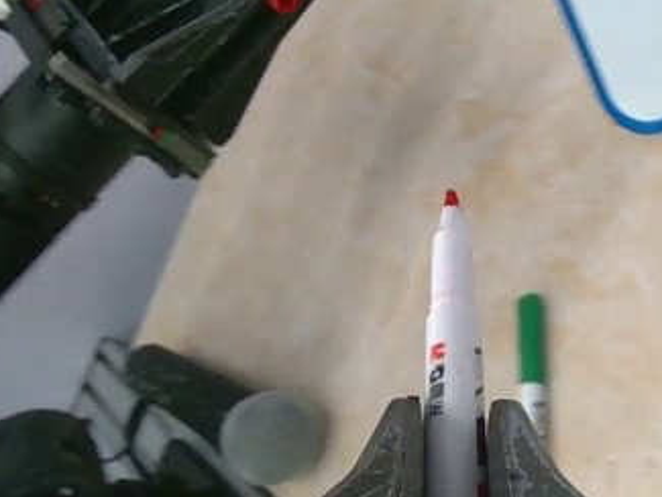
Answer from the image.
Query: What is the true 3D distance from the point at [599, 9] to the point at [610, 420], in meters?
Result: 0.163 meters.
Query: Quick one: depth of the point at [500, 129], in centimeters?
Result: 45.9 centimeters.
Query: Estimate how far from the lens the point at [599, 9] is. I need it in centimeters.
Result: 33.4 centimeters.
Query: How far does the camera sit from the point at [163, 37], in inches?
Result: 14.1 inches.
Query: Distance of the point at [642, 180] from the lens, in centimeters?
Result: 36.7 centimeters.
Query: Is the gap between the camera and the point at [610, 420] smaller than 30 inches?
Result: Yep.
